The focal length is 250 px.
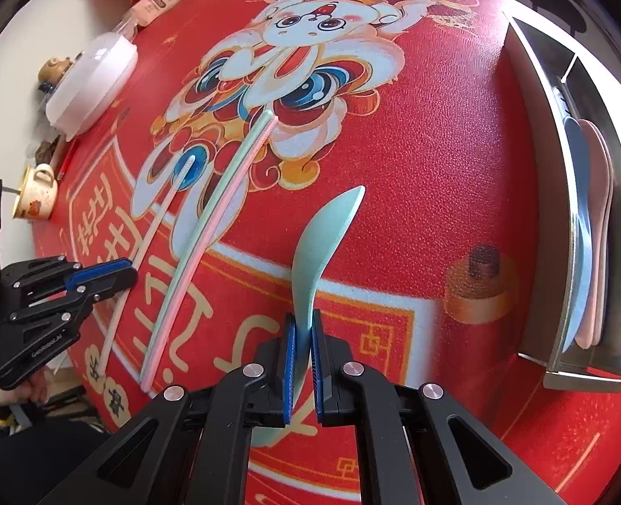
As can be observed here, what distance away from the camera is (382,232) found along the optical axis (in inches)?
5.03

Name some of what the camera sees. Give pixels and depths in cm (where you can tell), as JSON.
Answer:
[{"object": "small cup", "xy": [34, 191]}, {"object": "pale green spoon", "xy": [325, 231], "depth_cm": 10.3}, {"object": "white lidded container", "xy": [88, 87]}, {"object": "pink spoon", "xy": [598, 225]}, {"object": "metal divided tray", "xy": [550, 194]}]

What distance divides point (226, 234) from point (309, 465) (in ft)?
0.505

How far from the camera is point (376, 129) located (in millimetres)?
139

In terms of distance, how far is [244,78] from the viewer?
0.177 meters

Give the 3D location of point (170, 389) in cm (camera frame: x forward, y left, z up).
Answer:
(6.2, 4.4, -4.2)

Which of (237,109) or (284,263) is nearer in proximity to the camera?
(284,263)

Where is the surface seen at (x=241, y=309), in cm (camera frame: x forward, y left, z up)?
(14.0, 4.0, -3.3)

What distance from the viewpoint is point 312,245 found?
0.104 m

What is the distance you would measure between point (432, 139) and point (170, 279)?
19.4cm

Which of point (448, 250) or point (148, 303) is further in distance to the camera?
point (148, 303)

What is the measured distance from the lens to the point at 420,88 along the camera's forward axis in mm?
136

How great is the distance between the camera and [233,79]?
0.181m

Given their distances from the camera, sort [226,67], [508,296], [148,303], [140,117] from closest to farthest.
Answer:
[508,296] < [148,303] < [226,67] < [140,117]

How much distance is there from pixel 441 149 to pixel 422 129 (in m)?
0.017

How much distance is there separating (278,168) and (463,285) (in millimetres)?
126

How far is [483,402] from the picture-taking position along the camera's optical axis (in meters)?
0.096

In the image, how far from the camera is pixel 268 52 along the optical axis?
178 mm
